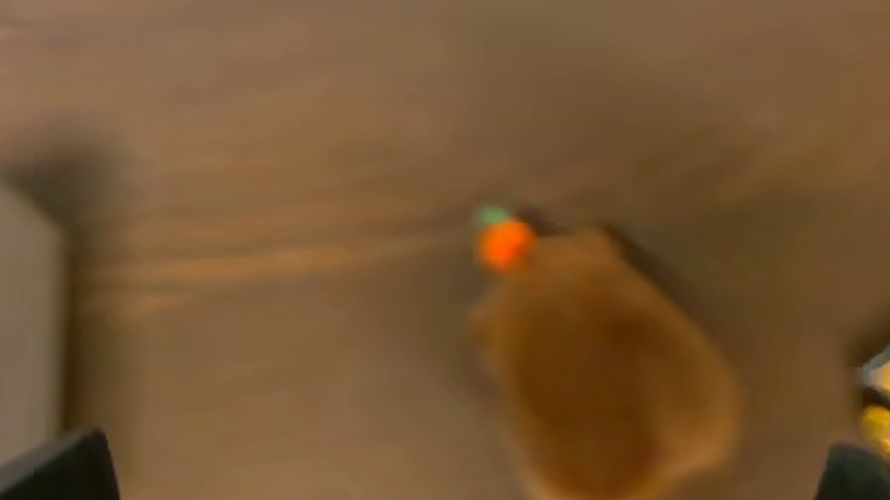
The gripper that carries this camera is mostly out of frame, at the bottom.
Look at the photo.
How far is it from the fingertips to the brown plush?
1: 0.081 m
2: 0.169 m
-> 2
